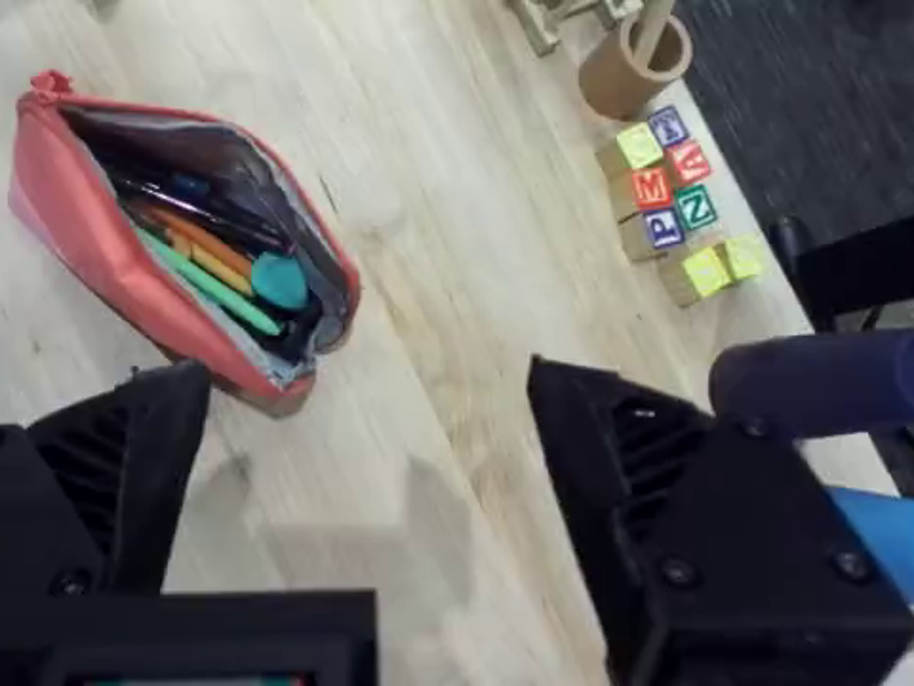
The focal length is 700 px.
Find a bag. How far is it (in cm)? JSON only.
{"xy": [113, 250], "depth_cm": 37.0}
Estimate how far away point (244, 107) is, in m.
0.480
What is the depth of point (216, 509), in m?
0.433
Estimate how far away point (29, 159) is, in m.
0.381
